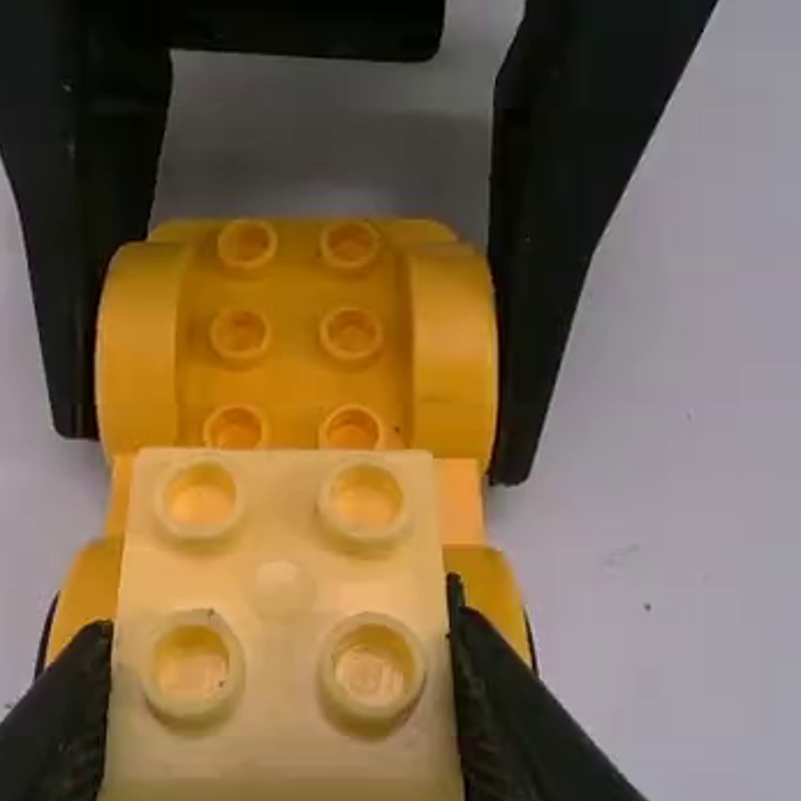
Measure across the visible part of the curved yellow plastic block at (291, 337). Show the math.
True span: about 5.4 cm
Edge pixels: (98, 334), (496, 342)
Span in pixels = sqrt((496 - 98)^2 + (342 - 334)^2) = 398 px
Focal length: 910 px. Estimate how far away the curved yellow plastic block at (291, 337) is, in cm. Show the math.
Depth = focal length * true span / span in pixels = 910 * 5.4 / 398 = 12.3 cm
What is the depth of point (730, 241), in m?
0.17
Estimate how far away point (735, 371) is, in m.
0.15
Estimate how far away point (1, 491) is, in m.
0.15
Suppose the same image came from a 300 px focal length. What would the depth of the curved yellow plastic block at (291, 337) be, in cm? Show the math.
Depth = focal length * true span / span in pixels = 300 * 5.4 / 398 = 4.1 cm
